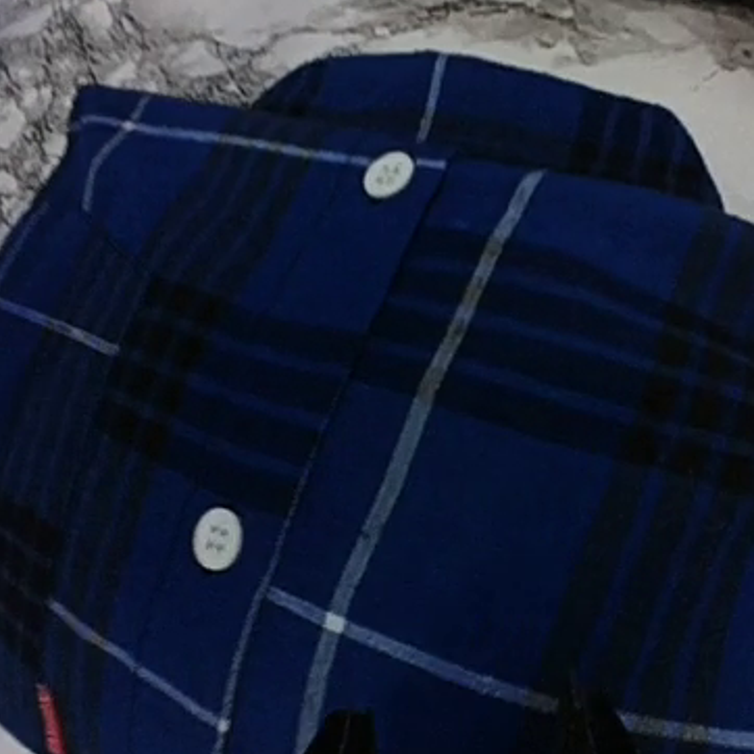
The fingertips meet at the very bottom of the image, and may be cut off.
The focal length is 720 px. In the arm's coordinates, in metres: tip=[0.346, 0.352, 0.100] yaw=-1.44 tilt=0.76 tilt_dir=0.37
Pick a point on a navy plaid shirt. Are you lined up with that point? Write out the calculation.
Navy plaid shirt: pixel (538, 421)
Going straight down, the gripper lands at: (492, 695)
Error right in the image ≈ 0.011 m
Error up in the image ≈ 0.055 m
Image right, in the arm's axes = (cos(yaw), sin(yaw)) = (cos(-1.44), sin(-1.44)) = (0.130, -0.991)
Image up, in the arm's axes = (-sin(yaw), cos(yaw)) = (0.991, 0.130)
Move = error right × image right + error up × image up = 0.011 × (0.130, -0.991) + 0.055 × (0.991, 0.130) = (0.056, -0.004) m
New position = tip + move = (0.346, 0.352) + (0.056, -0.004) = (0.402, 0.348) m
Length of the move = √(0.056² + (-0.004)²) = 0.056 m
Lined up (within 0.02 m)? 0.056 ≥ 0.02, so no
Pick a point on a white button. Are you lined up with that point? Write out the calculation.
White button: pixel (219, 525)
Going straight down, the gripper lands at: (492, 695)
Error right in the image ≈ -0.057 m
Error up in the image ≈ 0.035 m
Image right, in the arm's axes = (cos(yaw), sin(yaw)) = (cos(-1.44), sin(-1.44)) = (0.130, -0.991)
Image up, in the arm's axes = (-sin(yaw), cos(yaw)) = (0.991, 0.130)
Move = error right × image right + error up × image up = -0.057 × (0.130, -0.991) + 0.035 × (0.991, 0.130) = (0.027, 0.061) m
New position = tip + move = (0.346, 0.352) + (0.027, 0.061) = (0.373, 0.413) m
Length of the move = √(0.027² + 0.061²) = 0.067 m
Lined up (within 0.02 m)? 0.067 ≥ 0.02, so no
